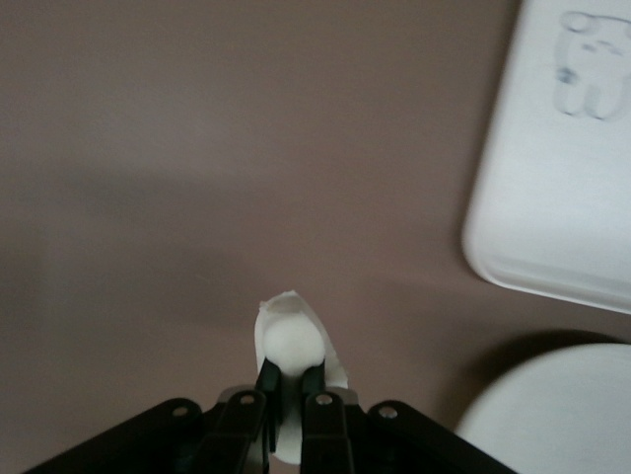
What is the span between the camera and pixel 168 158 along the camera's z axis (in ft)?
0.918

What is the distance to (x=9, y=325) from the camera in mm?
315

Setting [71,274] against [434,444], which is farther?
[71,274]

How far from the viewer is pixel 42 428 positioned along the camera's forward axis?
1.065ft

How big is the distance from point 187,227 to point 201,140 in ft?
0.211

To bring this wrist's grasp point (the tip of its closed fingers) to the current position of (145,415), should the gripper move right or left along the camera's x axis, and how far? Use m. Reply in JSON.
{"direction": "left", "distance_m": 0.040}

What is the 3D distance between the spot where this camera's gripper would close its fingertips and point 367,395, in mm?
140

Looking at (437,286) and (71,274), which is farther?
(71,274)

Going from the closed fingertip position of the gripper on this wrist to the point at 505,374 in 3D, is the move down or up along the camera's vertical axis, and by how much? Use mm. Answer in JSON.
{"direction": "down", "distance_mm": 32}

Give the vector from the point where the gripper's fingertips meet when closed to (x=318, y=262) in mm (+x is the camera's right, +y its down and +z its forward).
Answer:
(11, -47, 112)

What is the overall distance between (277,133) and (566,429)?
291mm

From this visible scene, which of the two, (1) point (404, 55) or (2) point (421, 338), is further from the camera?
(2) point (421, 338)

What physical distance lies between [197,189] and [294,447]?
19.8cm

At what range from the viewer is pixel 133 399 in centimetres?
31.0

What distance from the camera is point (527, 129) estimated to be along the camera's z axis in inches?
9.57

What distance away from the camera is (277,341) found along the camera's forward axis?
0.456 feet

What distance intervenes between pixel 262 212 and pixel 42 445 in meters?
0.283

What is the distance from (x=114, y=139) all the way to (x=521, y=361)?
33.7cm

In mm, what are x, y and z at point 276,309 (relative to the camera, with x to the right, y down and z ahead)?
(-16, 27, 149)

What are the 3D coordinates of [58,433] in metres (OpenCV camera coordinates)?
(-0.222, 0.163, 0.323)

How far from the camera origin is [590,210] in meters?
0.243

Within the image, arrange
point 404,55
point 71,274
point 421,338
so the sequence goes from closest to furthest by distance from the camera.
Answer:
1. point 404,55
2. point 421,338
3. point 71,274

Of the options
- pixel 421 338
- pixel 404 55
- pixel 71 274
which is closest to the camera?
pixel 404 55

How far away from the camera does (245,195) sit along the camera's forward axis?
0.276m

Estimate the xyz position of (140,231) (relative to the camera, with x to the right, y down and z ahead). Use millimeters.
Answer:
(-136, -7, 290)

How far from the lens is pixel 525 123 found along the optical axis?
243 mm

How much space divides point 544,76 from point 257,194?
0.663 feet
